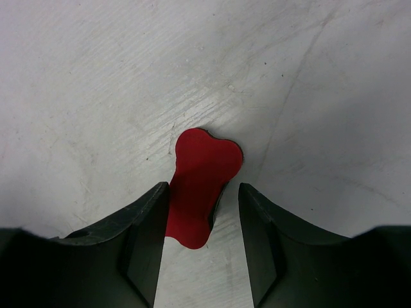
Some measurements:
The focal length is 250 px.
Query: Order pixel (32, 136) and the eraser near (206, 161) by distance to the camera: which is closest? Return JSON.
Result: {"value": "eraser near (206, 161)"}
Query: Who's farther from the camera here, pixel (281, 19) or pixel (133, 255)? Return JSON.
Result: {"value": "pixel (281, 19)"}
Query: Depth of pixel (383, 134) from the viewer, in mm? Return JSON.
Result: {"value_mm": 139}
